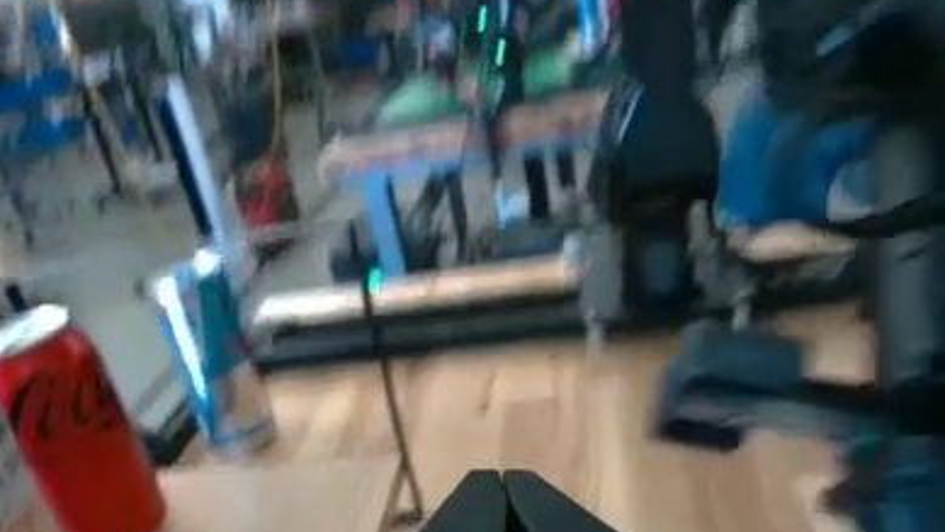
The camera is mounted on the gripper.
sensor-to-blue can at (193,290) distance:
526 millimeters
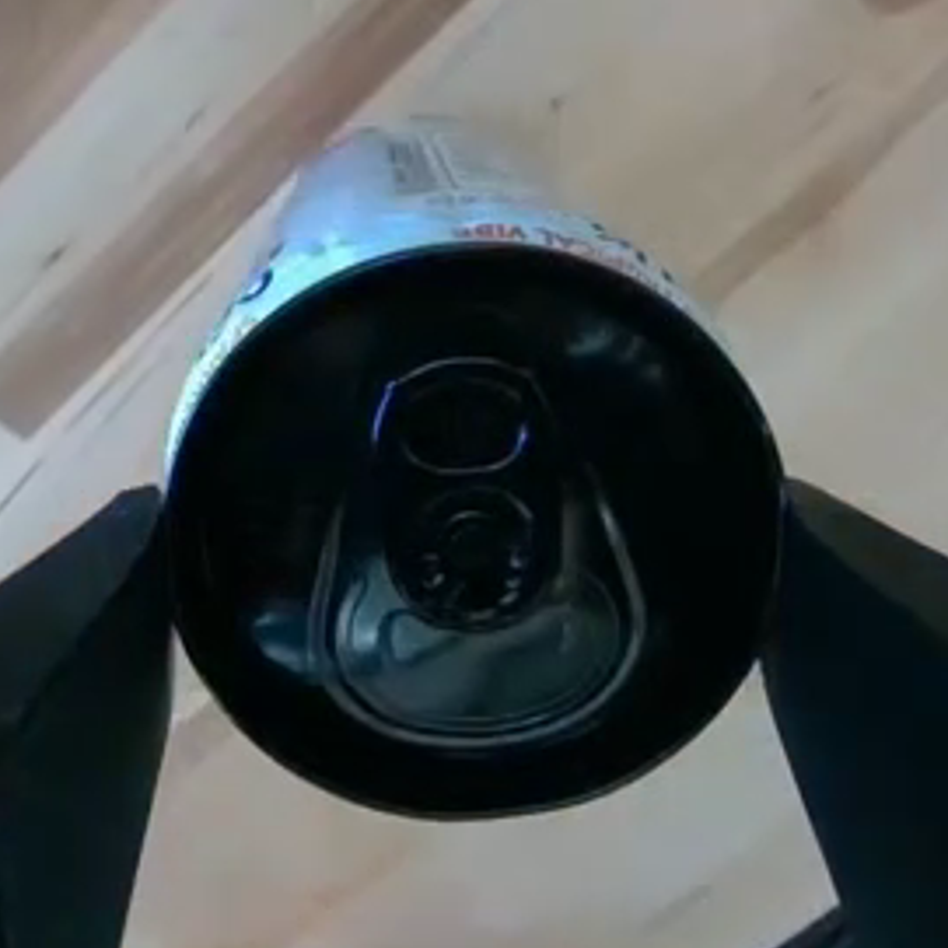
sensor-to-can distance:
95 millimeters
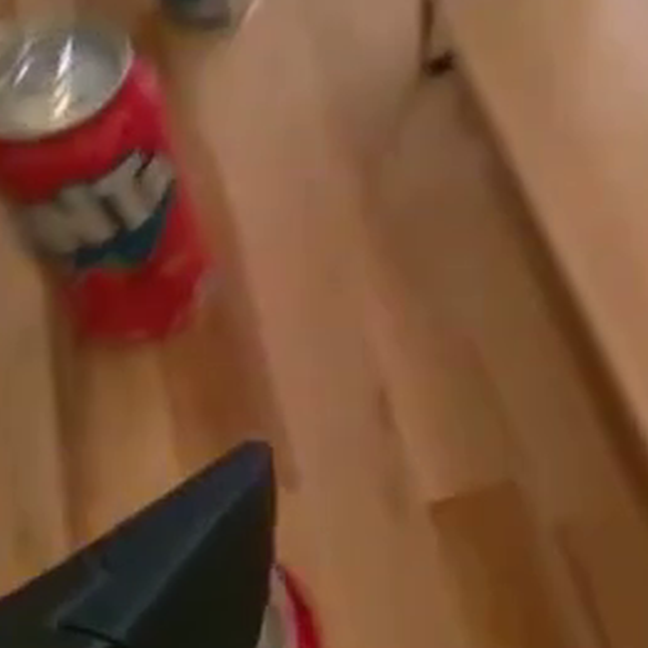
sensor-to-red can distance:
242 millimeters
